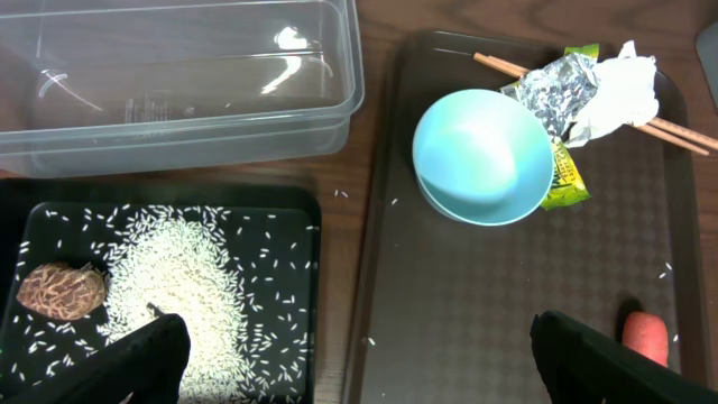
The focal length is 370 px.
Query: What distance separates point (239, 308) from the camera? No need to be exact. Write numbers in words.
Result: Thirty-one centimetres
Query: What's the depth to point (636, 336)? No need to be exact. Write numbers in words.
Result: Thirty centimetres
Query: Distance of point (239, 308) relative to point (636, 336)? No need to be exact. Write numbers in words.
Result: Thirty-three centimetres
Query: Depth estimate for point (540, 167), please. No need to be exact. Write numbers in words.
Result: Thirty-one centimetres
